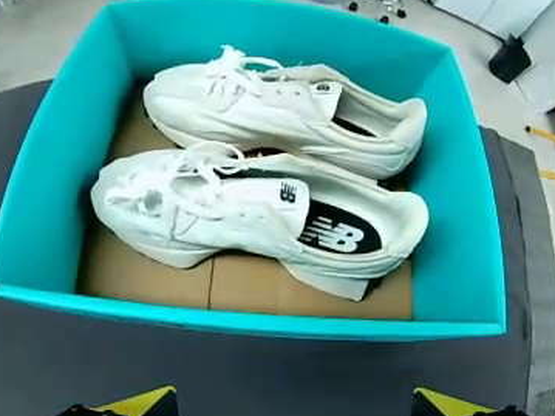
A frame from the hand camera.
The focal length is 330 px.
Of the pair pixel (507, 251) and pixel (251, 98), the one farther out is pixel (507, 251).
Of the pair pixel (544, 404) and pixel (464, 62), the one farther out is pixel (464, 62).
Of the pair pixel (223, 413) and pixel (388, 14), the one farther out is pixel (388, 14).
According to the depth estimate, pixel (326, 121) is 26.9 centimetres from the camera.
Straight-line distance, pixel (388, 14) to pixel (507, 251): 207.8 centimetres.
